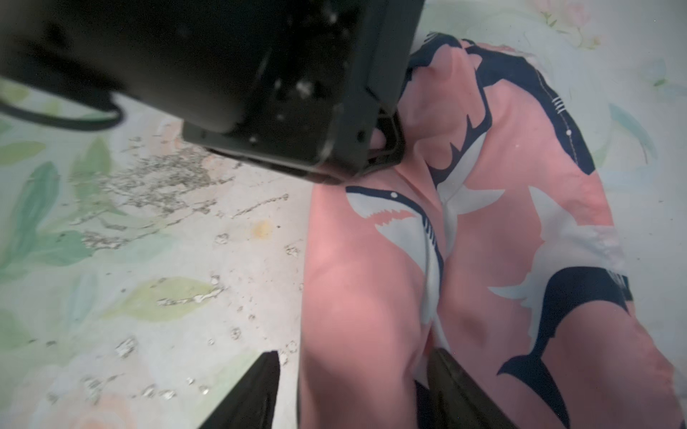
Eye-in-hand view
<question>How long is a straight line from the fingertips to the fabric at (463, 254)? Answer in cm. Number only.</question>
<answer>11</answer>
